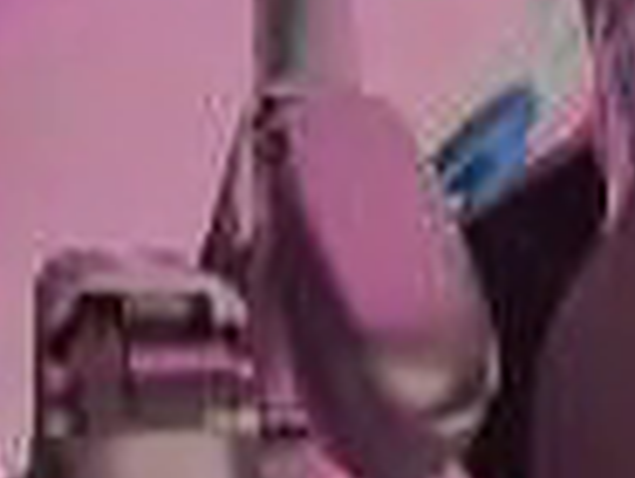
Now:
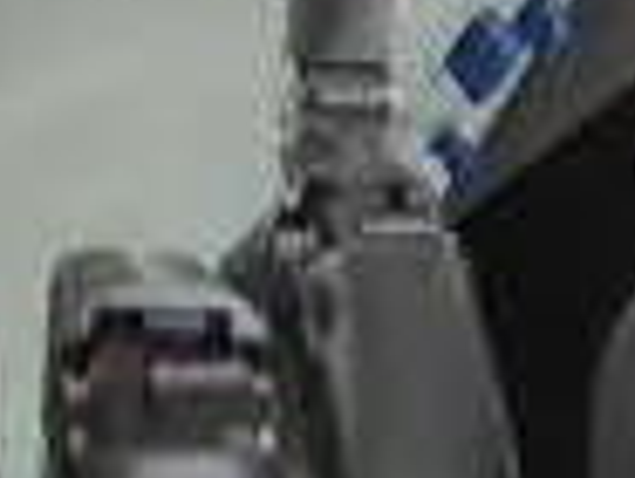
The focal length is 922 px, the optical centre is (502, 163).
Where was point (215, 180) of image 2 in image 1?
[469, 28]
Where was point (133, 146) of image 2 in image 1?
out of view
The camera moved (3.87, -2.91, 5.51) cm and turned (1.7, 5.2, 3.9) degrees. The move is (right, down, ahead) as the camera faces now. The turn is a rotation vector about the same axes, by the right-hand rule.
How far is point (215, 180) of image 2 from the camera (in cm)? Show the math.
Match in image 1: (469, 28)
Lens distortion: too large to triangulate
Estimated depth ~ 24.8 cm
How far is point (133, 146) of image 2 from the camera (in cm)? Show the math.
Match in image 1: out of view, so can't triangulate
Estimated depth ~ 20.0 cm
